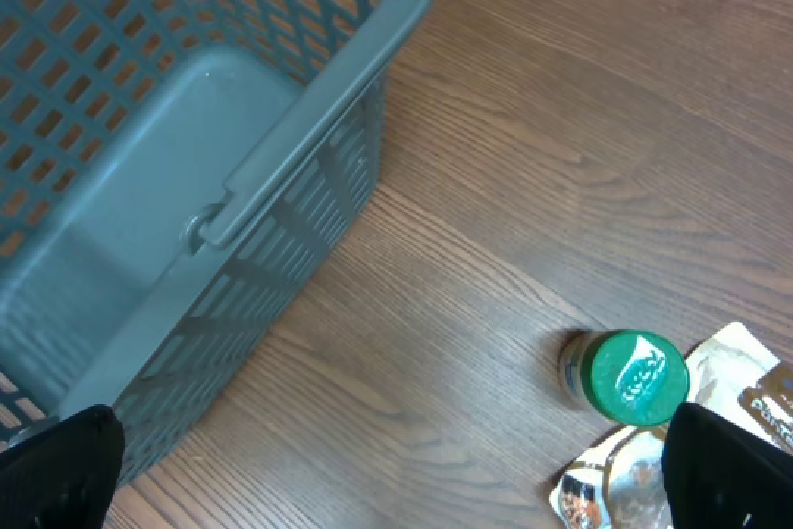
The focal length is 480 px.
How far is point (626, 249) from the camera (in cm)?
42.2
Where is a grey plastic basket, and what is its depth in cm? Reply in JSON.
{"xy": [143, 140], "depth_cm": 44.4}
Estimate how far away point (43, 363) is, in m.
0.411
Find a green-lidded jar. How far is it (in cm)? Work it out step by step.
Position in the image: (621, 366)
Opposite edges: (623, 331), (623, 422)
Apparent span = 422 - 331 = 91 px
Actual span: about 6.1 cm
Depth = focal length * actual span / apparent span = 480 * 6.1 / 91 = 32.2 cm
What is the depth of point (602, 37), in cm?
45.7
